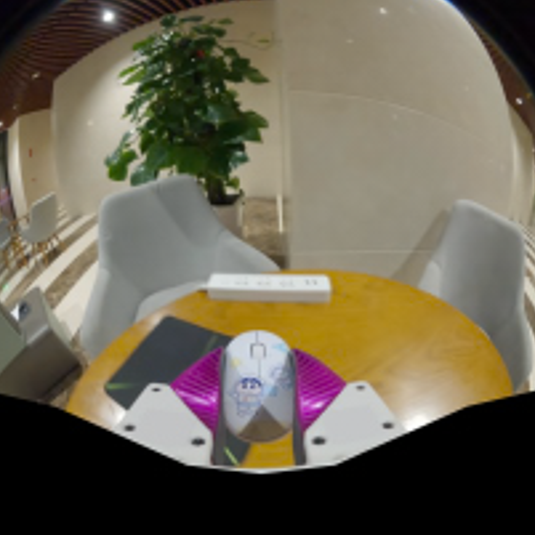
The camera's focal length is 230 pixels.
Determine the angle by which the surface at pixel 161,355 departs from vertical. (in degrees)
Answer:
90
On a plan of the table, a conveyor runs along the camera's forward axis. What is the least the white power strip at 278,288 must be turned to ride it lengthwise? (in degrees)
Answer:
85
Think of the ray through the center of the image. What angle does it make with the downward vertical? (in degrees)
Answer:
55
